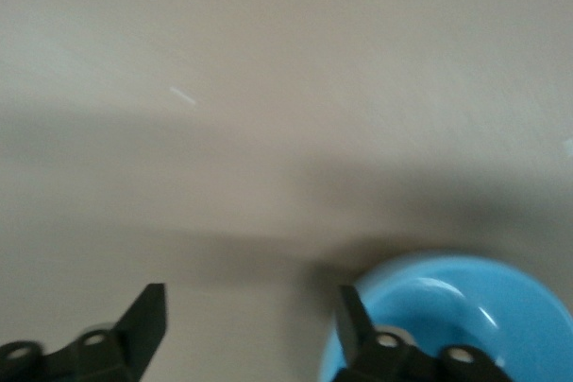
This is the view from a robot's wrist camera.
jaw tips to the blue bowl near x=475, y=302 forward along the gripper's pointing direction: 0.052 metres
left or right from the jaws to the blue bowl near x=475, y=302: right
